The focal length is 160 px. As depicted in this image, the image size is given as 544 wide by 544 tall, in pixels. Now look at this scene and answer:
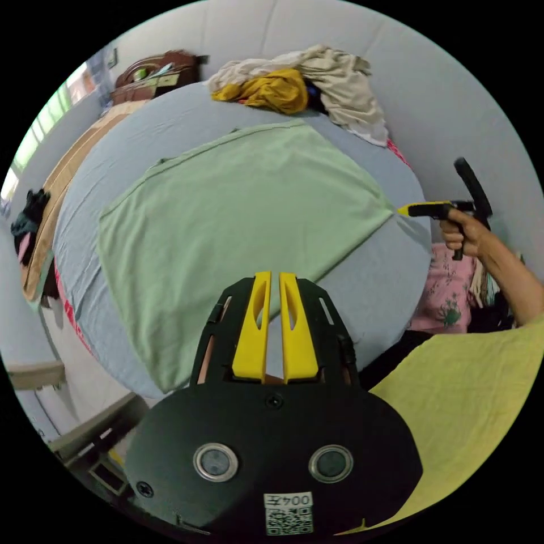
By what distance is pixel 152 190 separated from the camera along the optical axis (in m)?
0.24

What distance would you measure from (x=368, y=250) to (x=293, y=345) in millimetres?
314

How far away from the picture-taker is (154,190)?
0.783 ft

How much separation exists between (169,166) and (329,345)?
1.367 feet

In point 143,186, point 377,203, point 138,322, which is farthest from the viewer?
point 377,203

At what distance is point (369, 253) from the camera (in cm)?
30.2

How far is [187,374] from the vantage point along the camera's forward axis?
194 mm

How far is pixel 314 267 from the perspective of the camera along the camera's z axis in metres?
0.27

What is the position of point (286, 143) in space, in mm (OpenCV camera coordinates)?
(31, -353, 330)

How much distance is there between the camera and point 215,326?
0.258ft

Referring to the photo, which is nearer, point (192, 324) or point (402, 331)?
point (192, 324)

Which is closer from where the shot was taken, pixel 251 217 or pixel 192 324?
pixel 192 324

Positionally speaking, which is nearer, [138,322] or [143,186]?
[138,322]

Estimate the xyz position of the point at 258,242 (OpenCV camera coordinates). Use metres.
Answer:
(-0.026, -0.058, 0.260)

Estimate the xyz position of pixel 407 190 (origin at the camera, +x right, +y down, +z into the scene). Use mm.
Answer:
(479, -316, 402)

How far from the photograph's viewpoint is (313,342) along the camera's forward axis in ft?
0.24

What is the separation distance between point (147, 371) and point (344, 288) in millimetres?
389

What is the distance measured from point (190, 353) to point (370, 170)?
64.2 centimetres

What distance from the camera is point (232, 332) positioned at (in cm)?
7.5

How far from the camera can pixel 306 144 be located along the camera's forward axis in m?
0.34

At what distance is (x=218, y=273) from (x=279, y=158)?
29.6 cm

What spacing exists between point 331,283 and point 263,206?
18.5 cm

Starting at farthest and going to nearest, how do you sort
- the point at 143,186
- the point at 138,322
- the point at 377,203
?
the point at 377,203, the point at 143,186, the point at 138,322
